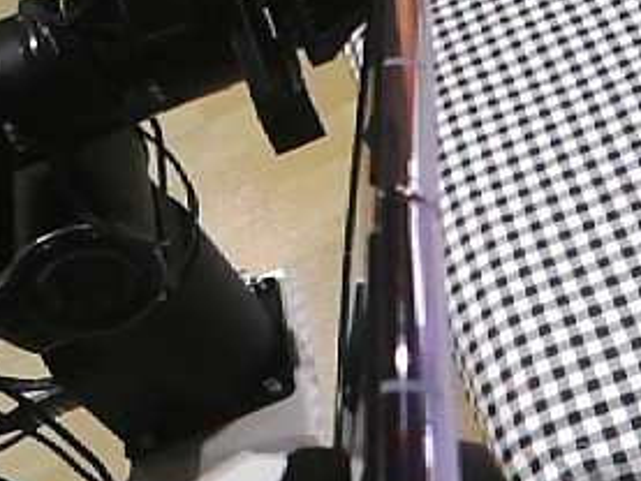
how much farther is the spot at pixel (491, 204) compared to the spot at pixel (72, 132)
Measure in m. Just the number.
0.520

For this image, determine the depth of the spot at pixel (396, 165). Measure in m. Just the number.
0.117

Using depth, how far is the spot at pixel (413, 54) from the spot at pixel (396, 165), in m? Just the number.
0.024

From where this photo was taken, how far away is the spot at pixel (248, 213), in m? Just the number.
1.951

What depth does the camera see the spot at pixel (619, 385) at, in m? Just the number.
0.789

